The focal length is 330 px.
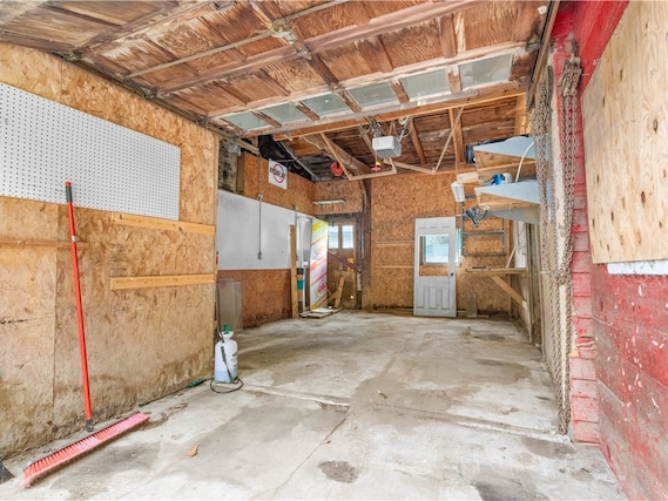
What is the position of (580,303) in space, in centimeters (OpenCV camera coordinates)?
(141, 30, 184)

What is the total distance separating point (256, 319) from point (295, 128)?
372cm

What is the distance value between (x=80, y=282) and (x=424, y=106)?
9.68ft

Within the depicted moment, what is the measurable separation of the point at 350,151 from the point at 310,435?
5.59 m

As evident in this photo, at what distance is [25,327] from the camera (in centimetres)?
186

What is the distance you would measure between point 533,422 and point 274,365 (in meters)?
2.35

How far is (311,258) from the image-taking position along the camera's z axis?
735cm

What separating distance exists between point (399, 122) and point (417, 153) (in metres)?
1.76

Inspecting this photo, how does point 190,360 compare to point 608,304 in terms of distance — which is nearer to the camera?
point 608,304

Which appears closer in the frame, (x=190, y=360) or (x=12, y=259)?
(x=12, y=259)

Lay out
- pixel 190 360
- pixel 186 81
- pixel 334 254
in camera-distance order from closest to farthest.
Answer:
pixel 186 81
pixel 190 360
pixel 334 254

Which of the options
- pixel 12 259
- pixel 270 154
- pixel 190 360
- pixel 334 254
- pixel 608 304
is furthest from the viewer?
pixel 334 254

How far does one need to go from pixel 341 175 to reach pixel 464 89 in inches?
196

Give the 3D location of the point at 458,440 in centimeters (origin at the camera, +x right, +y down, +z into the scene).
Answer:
(73, 112, 191)

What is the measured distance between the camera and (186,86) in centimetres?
243

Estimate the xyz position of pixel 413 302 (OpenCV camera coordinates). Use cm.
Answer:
(173, 111, 701)

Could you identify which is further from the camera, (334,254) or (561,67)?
(334,254)

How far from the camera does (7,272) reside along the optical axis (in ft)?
5.94

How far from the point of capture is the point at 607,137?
1413 millimetres

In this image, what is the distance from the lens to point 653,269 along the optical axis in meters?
1.12

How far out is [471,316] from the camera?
6.41 m

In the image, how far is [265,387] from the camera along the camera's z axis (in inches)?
111

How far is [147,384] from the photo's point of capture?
250cm
